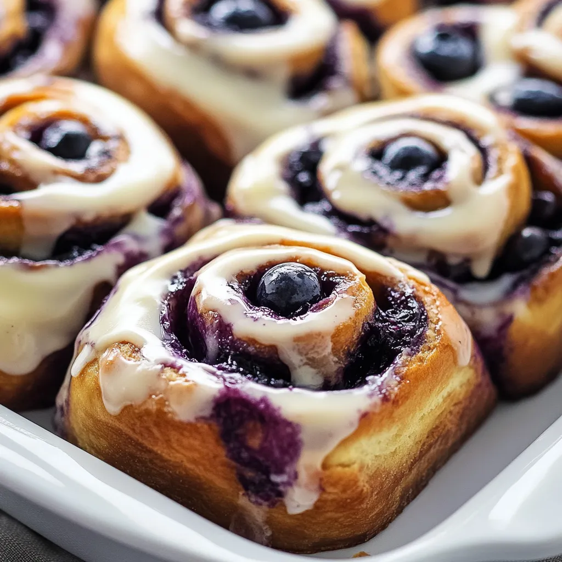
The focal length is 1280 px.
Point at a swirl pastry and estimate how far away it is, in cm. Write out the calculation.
Pixel: (277, 382)
Edge pixels: (71, 369), (493, 403)
Apparent size = √((493 − 71)² + (403 − 369)²) = 423 px
Actual size ≈ 8.5 cm
Depth = focal length × actual size / apparent size = 1280 × 8.5 / 423 = 25.7 cm
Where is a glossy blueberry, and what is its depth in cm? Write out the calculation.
Pixel: (288, 289)
Edge pixels: (256, 294), (320, 284)
Apparent size = √((320 − 256)² + (294 − 284)²) = 65 px
Actual size ≈ 1.3 cm
Depth = focal length × actual size / apparent size = 1280 × 1.3 / 65 = 25.6 cm
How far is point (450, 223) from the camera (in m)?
0.293
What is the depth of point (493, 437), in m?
0.294
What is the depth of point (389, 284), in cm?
27.5
